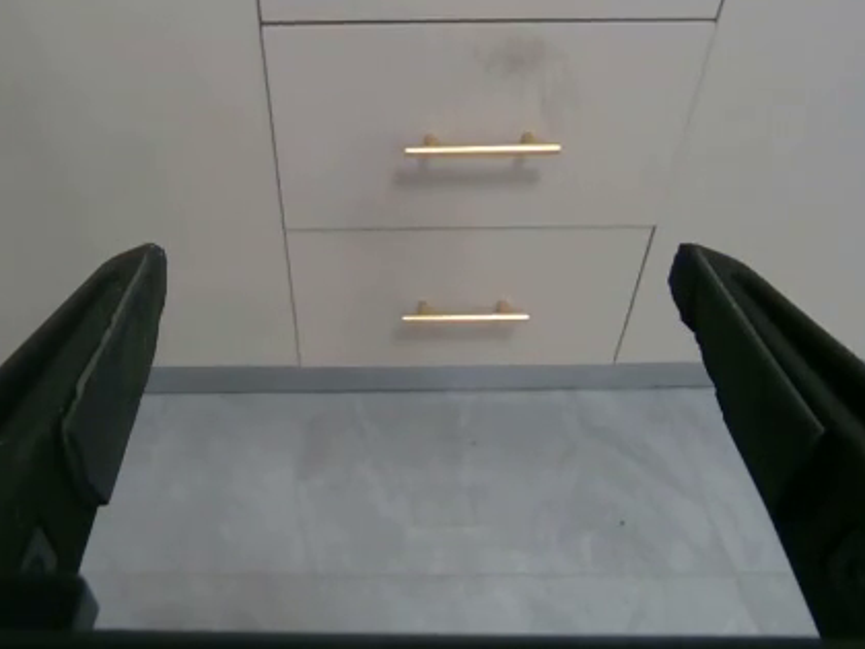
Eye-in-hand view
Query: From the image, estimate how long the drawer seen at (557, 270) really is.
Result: 15.6 in
